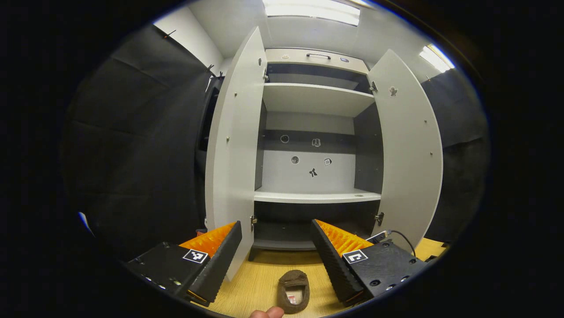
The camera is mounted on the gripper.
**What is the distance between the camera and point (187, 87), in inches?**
27.2 inches.

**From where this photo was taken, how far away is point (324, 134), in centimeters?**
68.4 centimeters.

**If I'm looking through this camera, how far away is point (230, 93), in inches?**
7.6 inches.

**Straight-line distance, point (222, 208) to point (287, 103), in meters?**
0.583 meters.

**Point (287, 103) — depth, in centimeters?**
61.0 centimeters.

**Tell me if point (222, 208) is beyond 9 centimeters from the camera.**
Yes.

